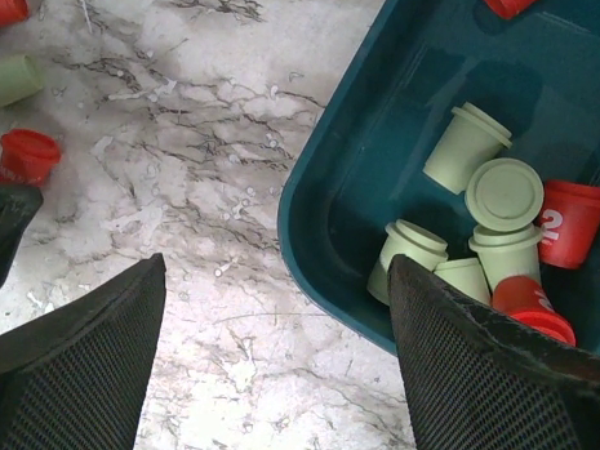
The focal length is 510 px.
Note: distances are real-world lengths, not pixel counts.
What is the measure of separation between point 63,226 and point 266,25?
18.6 cm

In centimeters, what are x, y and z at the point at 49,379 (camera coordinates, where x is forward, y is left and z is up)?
(7.4, 3.7, -2.3)

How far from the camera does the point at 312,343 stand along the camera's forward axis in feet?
1.022

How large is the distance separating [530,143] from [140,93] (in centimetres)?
24.1

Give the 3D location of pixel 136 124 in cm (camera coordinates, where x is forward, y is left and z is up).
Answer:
(32.4, 10.6, 6.5)

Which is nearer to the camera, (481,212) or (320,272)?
(481,212)

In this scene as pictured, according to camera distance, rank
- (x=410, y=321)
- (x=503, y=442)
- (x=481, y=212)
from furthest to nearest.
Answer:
(x=481, y=212), (x=410, y=321), (x=503, y=442)

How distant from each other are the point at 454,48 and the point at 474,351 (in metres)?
0.251

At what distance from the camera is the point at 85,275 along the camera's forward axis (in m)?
0.330

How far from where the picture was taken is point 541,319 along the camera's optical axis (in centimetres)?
23.1

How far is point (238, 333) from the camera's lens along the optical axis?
31.7cm

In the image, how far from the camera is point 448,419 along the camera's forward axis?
97 millimetres

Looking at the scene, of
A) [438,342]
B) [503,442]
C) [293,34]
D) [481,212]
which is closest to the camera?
[503,442]

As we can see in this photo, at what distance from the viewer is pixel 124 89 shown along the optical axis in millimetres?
324

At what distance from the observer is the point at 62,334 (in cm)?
8.7

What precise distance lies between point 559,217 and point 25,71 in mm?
322

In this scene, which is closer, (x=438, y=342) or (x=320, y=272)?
(x=438, y=342)

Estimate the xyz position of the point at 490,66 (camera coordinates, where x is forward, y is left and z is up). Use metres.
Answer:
(0.292, -0.110, 0.092)

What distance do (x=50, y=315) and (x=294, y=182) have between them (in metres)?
0.158

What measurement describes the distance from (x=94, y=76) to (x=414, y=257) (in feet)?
0.768

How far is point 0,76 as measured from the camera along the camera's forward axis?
0.306m

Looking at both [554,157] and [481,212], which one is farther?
[554,157]

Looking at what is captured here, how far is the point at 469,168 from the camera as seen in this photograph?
27.1 cm
